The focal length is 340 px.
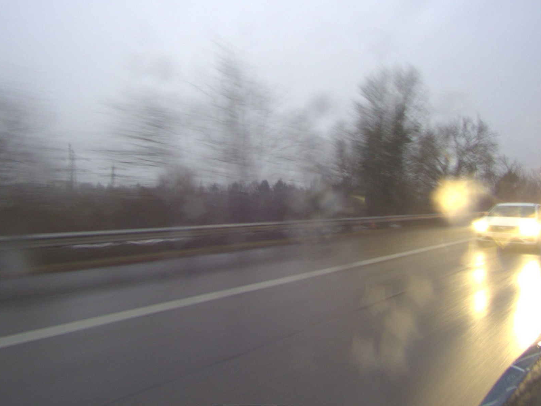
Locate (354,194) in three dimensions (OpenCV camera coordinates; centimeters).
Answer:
(598, -60, 2456)

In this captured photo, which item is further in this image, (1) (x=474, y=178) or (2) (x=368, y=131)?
(1) (x=474, y=178)

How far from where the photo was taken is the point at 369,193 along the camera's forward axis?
24.7m

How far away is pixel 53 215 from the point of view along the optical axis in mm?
11616

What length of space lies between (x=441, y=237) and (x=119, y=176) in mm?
13564

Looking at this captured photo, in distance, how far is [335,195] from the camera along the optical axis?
2108cm

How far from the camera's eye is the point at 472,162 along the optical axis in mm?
39312

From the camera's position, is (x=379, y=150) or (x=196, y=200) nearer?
(x=196, y=200)

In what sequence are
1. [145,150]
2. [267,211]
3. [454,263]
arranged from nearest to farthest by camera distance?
1. [454,263]
2. [145,150]
3. [267,211]

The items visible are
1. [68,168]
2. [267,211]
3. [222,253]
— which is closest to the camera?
[222,253]

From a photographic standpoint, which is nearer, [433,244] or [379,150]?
[433,244]

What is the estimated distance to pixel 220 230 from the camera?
10700 mm

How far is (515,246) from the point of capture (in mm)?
11498

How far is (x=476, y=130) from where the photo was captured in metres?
41.2

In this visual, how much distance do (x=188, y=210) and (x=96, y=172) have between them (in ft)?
14.6

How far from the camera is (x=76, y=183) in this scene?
40.1ft

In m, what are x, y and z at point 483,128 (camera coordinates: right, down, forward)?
(23.16, -7.84, 37.91)

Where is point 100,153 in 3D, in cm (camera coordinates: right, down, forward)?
(-635, -178, 1219)

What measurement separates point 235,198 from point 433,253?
10.8 m

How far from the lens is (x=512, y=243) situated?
37.8 ft

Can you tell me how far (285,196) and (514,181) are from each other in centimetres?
5344

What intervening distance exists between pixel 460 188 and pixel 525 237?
107 ft

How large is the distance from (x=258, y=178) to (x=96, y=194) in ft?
24.8
